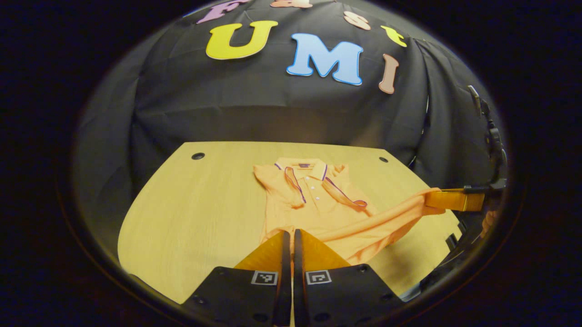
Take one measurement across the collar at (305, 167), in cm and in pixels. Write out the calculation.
Actual size ≈ 18.1 cm
Opposite edges: (275, 164), (326, 170)
Size in the image = √((326 − 275)² + (170 − 164)²) = 51 px
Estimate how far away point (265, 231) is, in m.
0.275
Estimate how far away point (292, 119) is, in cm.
64.7
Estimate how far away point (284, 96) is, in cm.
57.7
